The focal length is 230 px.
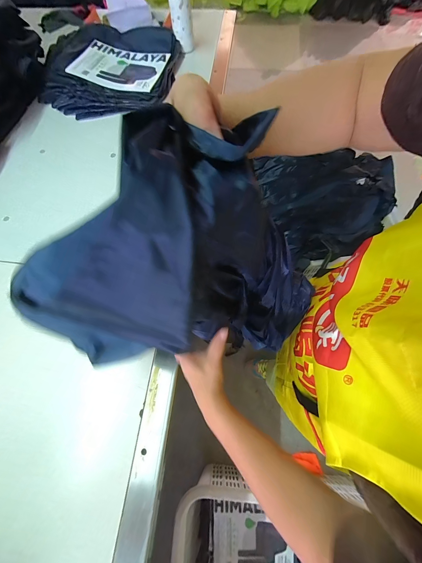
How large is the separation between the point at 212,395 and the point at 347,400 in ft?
0.614

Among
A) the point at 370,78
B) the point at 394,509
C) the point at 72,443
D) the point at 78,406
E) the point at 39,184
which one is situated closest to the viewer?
the point at 394,509

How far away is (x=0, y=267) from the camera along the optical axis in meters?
0.538

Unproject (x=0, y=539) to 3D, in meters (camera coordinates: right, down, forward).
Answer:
(-0.328, 0.401, 0.352)

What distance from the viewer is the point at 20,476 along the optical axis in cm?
40.0

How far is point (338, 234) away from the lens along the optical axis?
39.90 inches

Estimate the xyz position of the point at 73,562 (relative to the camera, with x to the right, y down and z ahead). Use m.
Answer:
(-0.212, 0.433, 0.349)

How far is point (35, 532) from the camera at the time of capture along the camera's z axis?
14.20 inches

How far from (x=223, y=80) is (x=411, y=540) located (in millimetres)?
1098

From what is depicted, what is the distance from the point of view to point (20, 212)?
60.2cm

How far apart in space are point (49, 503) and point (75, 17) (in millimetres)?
1507

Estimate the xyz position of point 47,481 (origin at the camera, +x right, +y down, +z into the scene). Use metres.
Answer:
(-0.290, 0.354, 0.401)

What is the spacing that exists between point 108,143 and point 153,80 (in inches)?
10.30

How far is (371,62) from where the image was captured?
239 millimetres

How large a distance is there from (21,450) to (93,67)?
1076 mm

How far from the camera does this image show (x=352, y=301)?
0.230m

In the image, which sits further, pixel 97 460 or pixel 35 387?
pixel 35 387

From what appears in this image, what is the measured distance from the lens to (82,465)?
1.398 feet

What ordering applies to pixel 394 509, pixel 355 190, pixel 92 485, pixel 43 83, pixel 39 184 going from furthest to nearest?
pixel 355 190, pixel 43 83, pixel 39 184, pixel 92 485, pixel 394 509

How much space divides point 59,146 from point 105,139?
0.457 ft

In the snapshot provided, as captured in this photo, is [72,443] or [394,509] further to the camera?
[72,443]

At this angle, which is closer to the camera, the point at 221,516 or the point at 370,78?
the point at 370,78

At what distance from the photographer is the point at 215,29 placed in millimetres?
904
